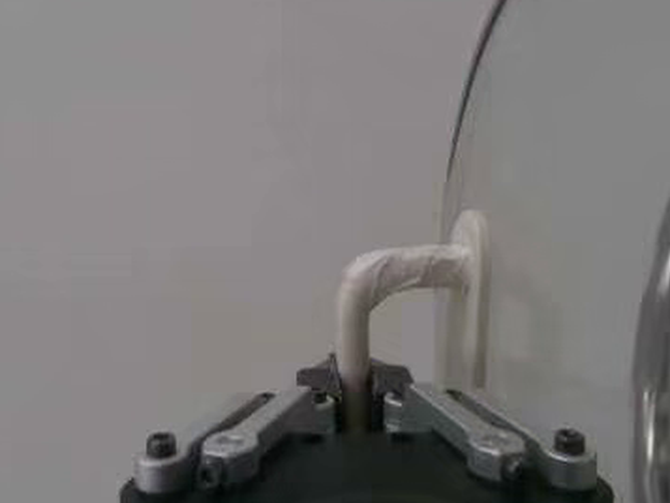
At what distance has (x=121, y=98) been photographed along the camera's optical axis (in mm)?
557

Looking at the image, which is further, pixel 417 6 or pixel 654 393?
pixel 417 6

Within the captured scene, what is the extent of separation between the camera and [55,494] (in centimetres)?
53.8

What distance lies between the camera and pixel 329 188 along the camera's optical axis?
54.6 cm

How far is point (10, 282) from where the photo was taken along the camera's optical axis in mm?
551

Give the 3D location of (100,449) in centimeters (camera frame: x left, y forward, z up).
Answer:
(20.6, 53.9, -17.3)

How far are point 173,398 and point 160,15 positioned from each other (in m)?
0.348

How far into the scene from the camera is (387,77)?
0.550 meters

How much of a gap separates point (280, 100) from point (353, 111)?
6.7 centimetres

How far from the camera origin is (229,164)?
55.0 cm

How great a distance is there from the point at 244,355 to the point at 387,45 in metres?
0.303

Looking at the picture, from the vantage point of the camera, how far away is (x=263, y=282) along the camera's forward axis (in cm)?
54.3

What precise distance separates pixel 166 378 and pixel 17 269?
170 mm

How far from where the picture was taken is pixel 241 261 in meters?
0.545

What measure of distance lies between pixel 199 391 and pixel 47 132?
0.275 m

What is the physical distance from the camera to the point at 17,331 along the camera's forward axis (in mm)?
549

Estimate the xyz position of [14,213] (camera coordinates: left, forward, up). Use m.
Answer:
(0.295, 0.554, 0.035)

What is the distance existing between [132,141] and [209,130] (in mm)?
72

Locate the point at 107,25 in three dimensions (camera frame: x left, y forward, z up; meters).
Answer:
(0.212, 0.559, 0.210)

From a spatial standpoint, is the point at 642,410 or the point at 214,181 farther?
the point at 214,181

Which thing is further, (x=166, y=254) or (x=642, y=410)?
(x=166, y=254)
